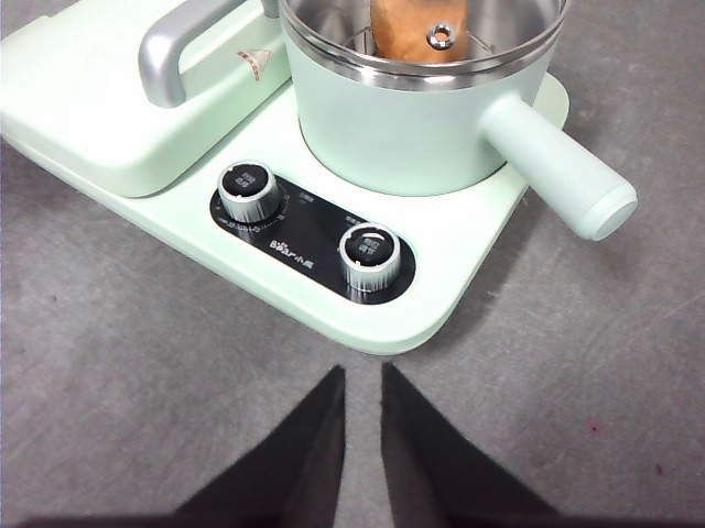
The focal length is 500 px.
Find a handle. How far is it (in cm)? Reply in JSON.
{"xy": [588, 195], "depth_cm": 22.4}
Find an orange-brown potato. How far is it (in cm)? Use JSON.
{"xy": [402, 22], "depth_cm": 28.0}
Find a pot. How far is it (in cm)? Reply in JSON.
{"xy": [400, 127], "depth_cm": 26.3}
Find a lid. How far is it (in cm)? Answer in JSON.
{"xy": [79, 112], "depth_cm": 30.3}
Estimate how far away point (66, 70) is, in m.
0.33
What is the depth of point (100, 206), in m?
0.38
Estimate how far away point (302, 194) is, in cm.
30.7
